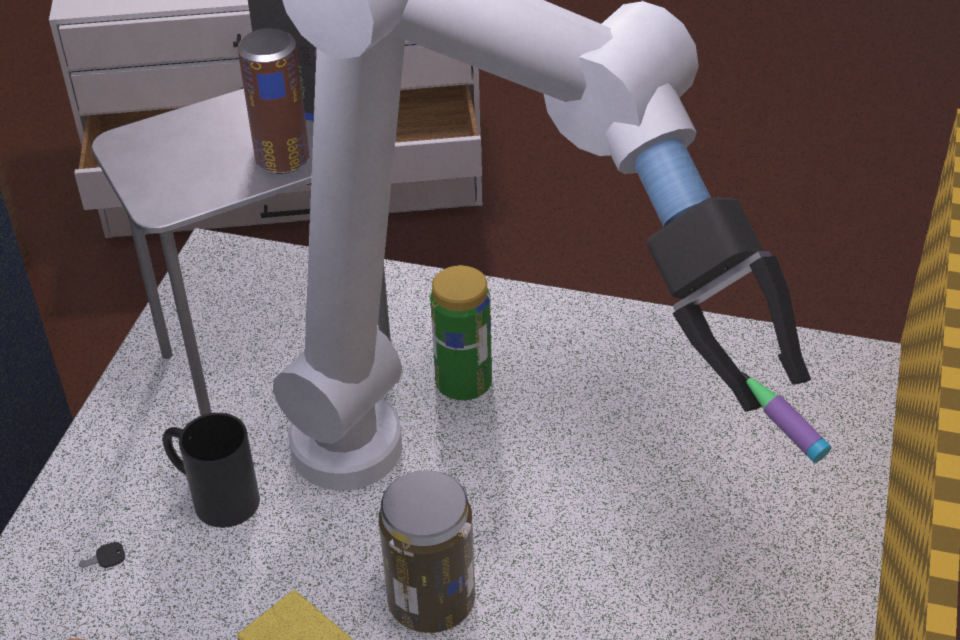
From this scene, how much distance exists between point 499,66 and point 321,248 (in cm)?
25.9

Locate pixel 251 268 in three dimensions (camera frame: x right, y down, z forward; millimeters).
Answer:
(-276, -62, 1773)

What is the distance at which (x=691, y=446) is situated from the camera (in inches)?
61.07

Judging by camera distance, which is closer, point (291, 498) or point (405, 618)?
point (405, 618)

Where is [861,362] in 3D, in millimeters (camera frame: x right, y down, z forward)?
(425, 47, 1636)

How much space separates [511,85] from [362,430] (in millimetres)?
2122

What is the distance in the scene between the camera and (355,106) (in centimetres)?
116.9

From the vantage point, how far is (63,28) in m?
2.76

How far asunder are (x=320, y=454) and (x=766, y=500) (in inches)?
18.03

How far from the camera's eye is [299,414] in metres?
1.47

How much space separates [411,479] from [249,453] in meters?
0.20

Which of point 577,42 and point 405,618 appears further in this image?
point 405,618

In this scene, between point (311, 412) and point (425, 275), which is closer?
point (311, 412)

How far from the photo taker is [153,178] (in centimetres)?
141.1

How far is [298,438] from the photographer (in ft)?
5.00

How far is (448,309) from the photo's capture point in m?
1.51

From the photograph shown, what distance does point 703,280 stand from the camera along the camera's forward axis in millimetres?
1138

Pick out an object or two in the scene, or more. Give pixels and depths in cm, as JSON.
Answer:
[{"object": "can", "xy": [274, 100], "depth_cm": 134.9}]
